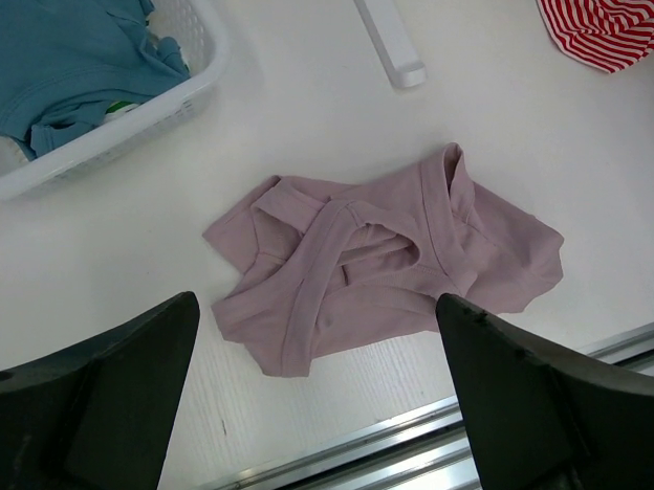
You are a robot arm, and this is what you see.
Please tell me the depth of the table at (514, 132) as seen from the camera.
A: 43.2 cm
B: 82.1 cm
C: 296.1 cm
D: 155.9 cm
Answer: A: 43.2 cm
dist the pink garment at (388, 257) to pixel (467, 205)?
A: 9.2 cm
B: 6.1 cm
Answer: A: 9.2 cm
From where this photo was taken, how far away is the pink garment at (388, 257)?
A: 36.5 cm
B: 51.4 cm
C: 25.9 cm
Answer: A: 36.5 cm
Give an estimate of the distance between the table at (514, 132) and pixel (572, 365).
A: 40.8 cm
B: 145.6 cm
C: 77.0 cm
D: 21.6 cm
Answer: A: 40.8 cm
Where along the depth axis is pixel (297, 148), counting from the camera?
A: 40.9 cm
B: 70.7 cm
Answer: A: 40.9 cm
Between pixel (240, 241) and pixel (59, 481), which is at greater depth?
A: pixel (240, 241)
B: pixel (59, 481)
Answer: A: pixel (240, 241)
